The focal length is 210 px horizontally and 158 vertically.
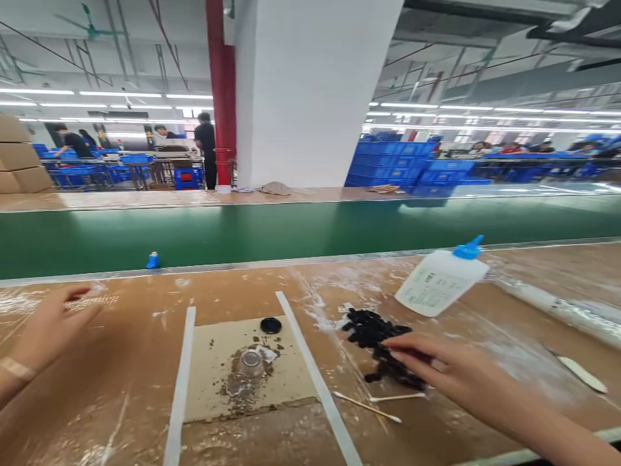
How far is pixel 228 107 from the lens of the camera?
5.156 ft

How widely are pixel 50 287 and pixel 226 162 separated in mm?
1751

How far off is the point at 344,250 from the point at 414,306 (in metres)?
1.407

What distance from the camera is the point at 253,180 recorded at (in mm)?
1315

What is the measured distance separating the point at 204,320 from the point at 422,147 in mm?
2188

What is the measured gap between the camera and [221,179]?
1.820 metres

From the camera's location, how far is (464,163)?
2311 mm

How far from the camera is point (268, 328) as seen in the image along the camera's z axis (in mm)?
337

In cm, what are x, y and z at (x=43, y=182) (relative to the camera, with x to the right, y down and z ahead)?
(-218.6, -58.4, 116.9)

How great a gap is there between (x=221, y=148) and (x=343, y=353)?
1980 mm

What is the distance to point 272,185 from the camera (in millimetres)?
1293

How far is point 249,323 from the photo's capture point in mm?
336

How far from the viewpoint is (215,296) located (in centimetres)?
38.2

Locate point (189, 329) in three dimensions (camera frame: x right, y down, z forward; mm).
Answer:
(-196, 215, 298)

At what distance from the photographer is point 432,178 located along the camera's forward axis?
7.623 ft

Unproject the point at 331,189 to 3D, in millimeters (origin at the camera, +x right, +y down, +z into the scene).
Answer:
(129, -390, 1536)
